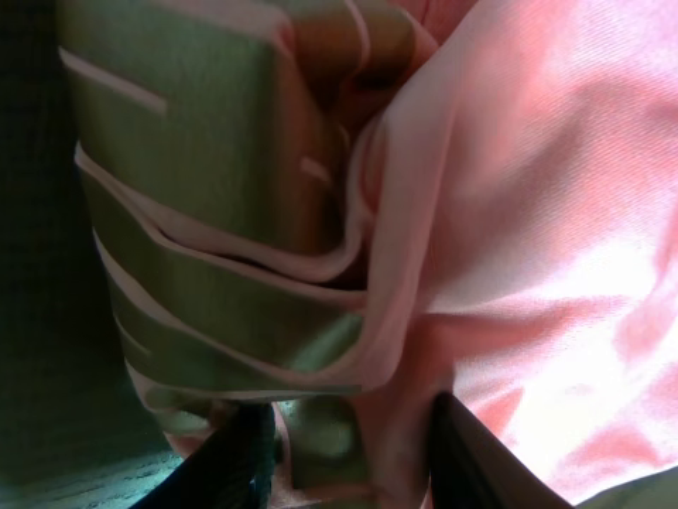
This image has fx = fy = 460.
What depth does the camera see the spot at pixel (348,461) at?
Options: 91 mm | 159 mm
91 mm
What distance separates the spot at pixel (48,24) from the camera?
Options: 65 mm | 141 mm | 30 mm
65 mm
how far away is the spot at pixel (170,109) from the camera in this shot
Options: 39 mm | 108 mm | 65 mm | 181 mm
65 mm
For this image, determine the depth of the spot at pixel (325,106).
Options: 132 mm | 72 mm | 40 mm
72 mm
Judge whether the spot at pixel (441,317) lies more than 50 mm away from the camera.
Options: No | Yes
Yes
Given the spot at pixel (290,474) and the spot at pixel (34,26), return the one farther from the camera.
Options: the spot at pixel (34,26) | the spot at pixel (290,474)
the spot at pixel (290,474)
